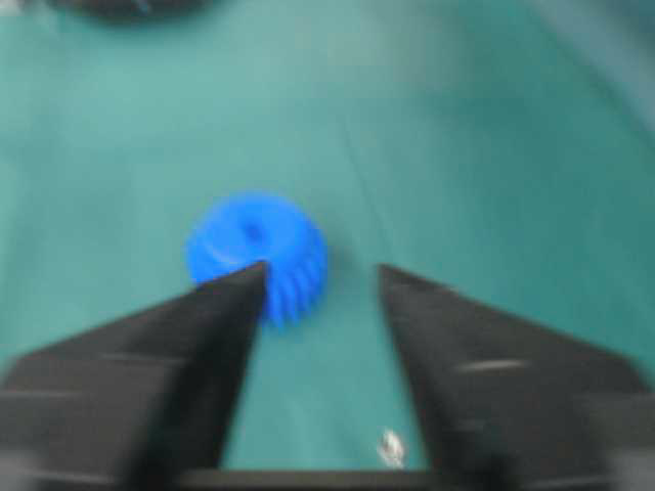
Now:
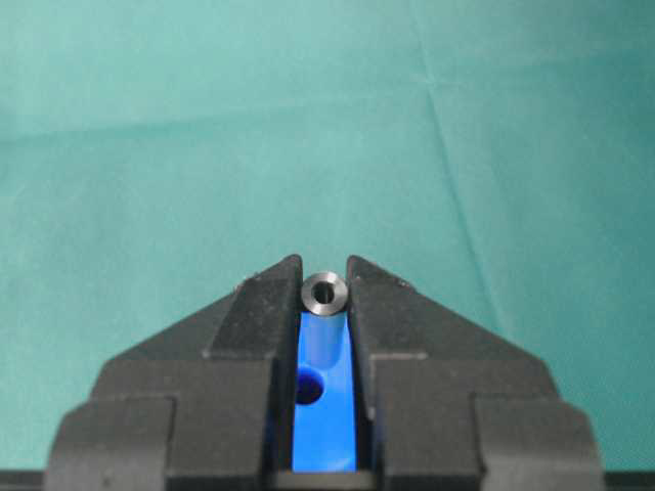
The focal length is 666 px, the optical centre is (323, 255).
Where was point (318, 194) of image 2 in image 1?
[271, 172]
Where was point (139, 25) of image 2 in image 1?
[151, 88]
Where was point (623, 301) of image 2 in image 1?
[467, 218]
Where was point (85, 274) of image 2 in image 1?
[117, 218]
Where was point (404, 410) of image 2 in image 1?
on the gripper
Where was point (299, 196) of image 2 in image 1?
[258, 173]
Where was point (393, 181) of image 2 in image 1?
[320, 163]
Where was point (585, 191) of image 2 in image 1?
[444, 164]
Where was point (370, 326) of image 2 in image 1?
on the gripper
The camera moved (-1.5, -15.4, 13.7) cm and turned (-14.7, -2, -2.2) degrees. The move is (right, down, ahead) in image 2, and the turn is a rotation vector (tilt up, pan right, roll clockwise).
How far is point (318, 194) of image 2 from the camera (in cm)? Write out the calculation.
Match in image 1: (271, 172)
Lens distortion: small
Without the rotation = (271, 172) rotated by (14.7, 2, 2.2) degrees = (299, -13)
Shift in y = -13 - 194 = -207 px
Pixels from centre = -13 - 255 = -268 px
Depth = (focal length × move down - pixels from centre × move ahead) / shift = (666 × (-15.4) - (-268) × 13.7) / (-207) = (-10256.4 - (-3671.6)) / (-207) = -6584.8 / (-207) = 31.8 cm
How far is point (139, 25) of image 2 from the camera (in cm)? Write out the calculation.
Match in image 1: (151, 88)
Lens distortion: small
Without the rotation = (151, 88) rotated by (14.7, 2, 2.2) degrees = (169, -115)
Shift in y = -115 - 25 = -140 px
Pixels from centre = -115 - 255 = -370 px
Depth = (focal length × move down - pixels from centre × move ahead) / shift = (666 × (-15.4) - (-370) × 13.7) / (-140) = (-10256.4 - (-5069)) / (-140) = -5187.4 / (-140) = 37.1 cm
